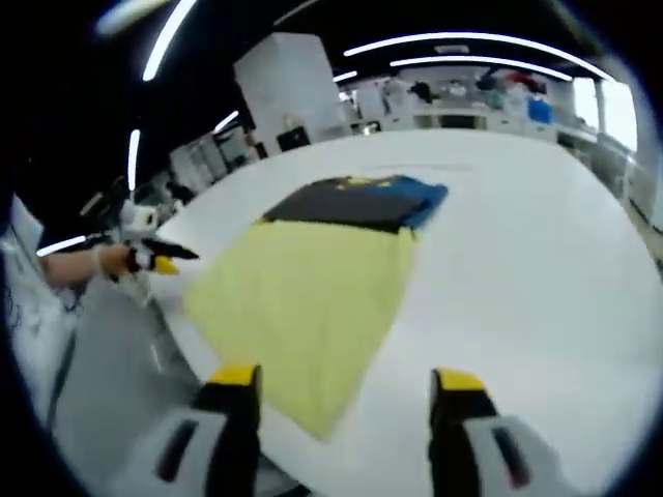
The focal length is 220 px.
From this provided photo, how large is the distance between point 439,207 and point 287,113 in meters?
2.979

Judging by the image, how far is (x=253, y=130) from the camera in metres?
2.758

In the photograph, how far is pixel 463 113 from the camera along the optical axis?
1663 millimetres

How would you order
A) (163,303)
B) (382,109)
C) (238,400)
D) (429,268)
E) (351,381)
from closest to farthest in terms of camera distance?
(238,400)
(351,381)
(429,268)
(163,303)
(382,109)

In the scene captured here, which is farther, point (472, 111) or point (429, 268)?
point (472, 111)

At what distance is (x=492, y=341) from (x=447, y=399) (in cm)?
10.3

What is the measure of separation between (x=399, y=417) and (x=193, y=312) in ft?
1.048

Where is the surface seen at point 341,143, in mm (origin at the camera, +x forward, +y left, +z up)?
(977, 2, 632)

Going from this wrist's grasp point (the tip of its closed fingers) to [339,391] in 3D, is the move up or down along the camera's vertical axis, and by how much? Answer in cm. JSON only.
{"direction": "down", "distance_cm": 4.1}

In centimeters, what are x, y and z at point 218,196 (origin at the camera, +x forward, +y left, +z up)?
(96.8, 65.1, 37.6)

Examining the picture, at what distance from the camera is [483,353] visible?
13.5 cm

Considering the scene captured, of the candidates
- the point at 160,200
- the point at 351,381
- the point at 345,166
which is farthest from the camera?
the point at 160,200

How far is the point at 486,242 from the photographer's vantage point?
0.219 metres

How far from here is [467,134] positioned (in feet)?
2.217

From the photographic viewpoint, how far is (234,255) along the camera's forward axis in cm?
37.2

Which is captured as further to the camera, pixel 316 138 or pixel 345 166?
pixel 316 138

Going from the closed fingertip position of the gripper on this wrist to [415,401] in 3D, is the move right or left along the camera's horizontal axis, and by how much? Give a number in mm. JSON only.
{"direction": "right", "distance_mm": 42}

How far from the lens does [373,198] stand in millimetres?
359

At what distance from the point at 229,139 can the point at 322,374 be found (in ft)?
20.786

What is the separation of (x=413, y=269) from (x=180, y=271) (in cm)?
49.9

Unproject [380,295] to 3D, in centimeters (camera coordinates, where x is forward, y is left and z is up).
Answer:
(21.1, -3.8, -2.8)

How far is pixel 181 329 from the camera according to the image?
25.7 centimetres

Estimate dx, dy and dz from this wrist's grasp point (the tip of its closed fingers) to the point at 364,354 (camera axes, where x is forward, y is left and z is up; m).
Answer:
(0.041, -0.007, -0.017)

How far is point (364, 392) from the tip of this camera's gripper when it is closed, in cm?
4.4

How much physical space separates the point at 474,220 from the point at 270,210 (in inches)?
16.10

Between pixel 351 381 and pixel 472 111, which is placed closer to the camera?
pixel 351 381

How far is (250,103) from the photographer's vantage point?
2392 millimetres
